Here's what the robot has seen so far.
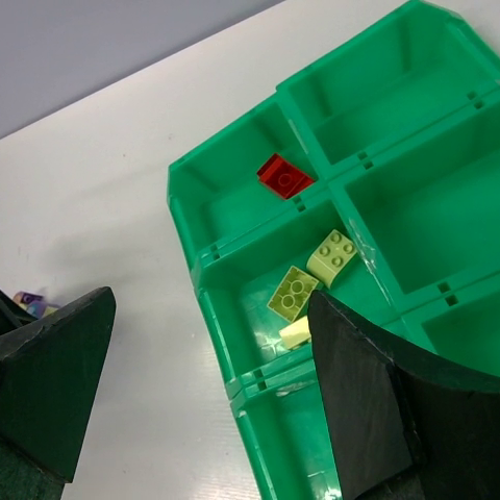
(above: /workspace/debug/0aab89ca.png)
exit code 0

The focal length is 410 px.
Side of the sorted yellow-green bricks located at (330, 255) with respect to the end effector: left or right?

right

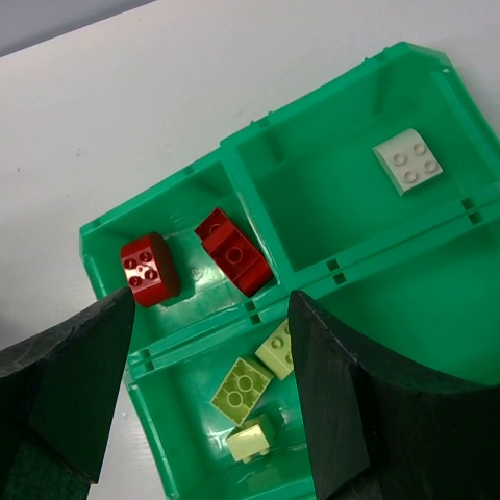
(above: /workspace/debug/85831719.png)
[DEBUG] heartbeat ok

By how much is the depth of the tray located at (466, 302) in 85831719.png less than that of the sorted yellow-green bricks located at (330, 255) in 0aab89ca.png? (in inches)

2.9

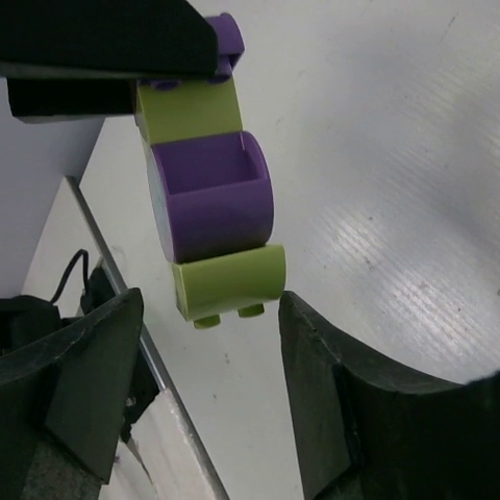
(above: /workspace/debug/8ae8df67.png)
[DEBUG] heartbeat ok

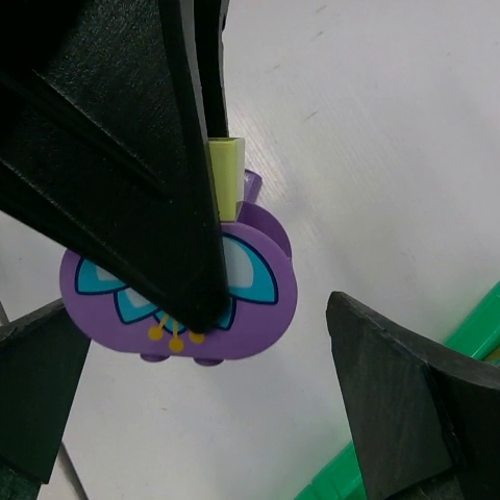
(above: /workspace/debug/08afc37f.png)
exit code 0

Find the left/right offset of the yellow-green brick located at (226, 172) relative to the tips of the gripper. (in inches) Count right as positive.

+0.2

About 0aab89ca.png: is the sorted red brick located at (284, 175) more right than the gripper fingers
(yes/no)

Yes

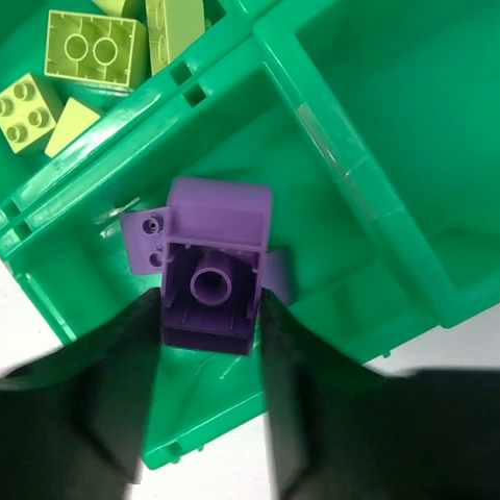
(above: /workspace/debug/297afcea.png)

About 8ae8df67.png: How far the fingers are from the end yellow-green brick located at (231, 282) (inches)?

1.2

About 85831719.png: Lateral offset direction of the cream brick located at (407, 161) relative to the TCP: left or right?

right

